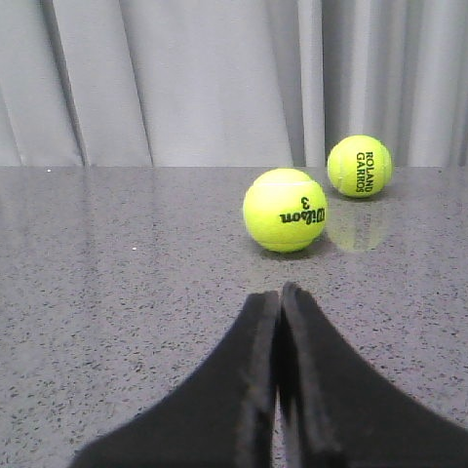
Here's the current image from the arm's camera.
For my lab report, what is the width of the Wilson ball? 6.7 cm
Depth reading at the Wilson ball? 36.1 cm
